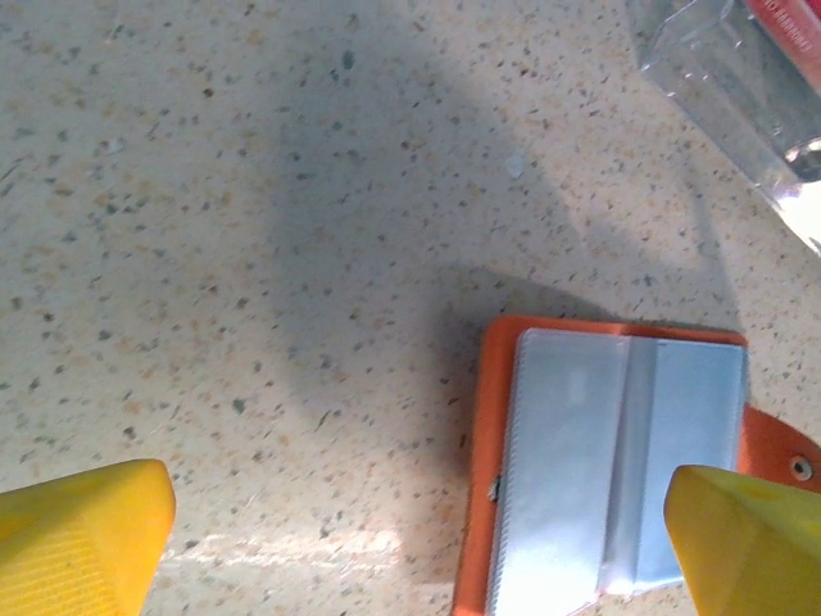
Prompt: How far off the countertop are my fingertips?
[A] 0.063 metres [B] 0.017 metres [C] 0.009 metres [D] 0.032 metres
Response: A

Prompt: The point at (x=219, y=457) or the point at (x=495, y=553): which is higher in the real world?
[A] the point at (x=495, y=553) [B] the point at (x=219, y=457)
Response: A

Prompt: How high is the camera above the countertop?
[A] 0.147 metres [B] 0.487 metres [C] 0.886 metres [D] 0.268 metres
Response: A

